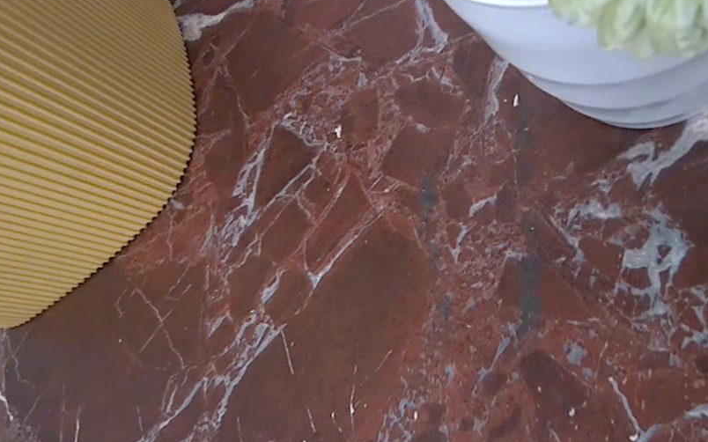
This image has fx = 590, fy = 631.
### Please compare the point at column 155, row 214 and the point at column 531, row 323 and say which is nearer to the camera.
the point at column 531, row 323

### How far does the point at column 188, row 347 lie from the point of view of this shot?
34.4 cm

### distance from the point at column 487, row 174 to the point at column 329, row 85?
11.7 cm

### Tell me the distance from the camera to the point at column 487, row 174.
26.4 cm

